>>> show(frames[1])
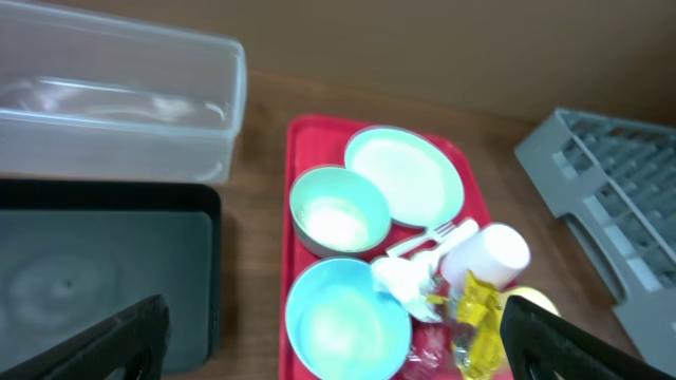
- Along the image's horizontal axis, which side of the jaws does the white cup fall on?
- Right.
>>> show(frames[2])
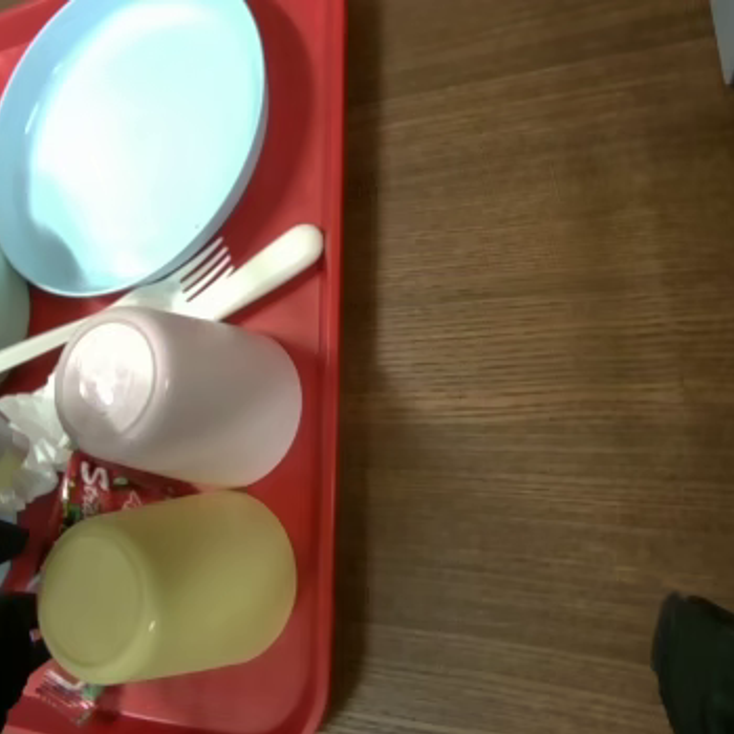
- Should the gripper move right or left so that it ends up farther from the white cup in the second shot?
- Right.
